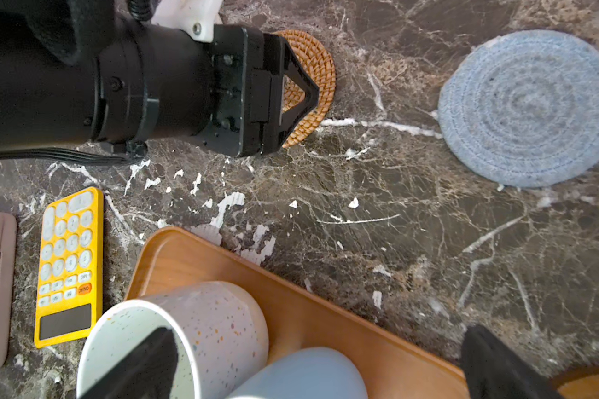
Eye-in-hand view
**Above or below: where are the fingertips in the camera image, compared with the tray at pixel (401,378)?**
Above

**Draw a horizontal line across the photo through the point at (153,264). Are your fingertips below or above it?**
Below

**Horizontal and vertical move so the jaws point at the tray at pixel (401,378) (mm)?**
Right by 60 mm, down by 131 mm

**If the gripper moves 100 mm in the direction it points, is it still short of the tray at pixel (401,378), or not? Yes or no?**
No

